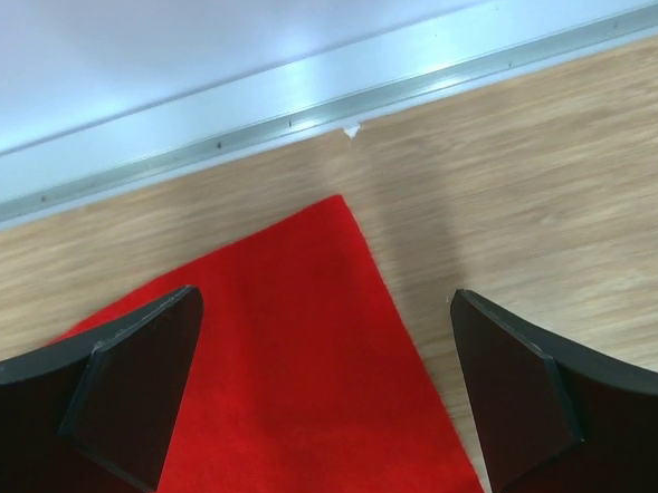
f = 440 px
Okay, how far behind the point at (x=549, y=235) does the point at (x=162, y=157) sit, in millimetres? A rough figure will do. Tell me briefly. 37 mm, approximately.
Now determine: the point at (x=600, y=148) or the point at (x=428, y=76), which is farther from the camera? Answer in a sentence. I think the point at (x=428, y=76).
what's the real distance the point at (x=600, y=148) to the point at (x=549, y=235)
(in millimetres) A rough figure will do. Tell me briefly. approx 35 mm
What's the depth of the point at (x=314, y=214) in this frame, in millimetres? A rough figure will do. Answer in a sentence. I'd say 159 mm.
